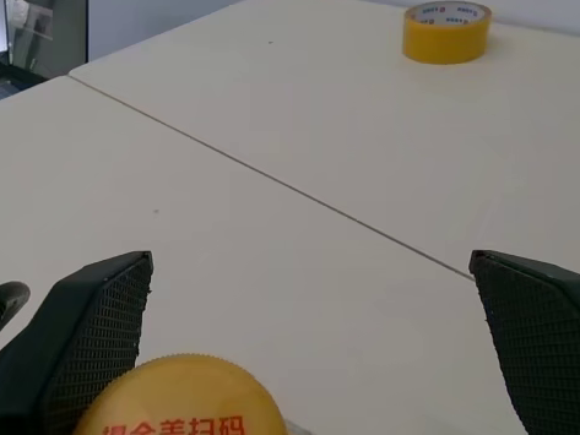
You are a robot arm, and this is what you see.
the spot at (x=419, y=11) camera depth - 0.513 m.
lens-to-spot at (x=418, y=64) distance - 0.501 m.
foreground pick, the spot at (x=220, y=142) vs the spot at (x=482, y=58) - The spot at (x=220, y=142).
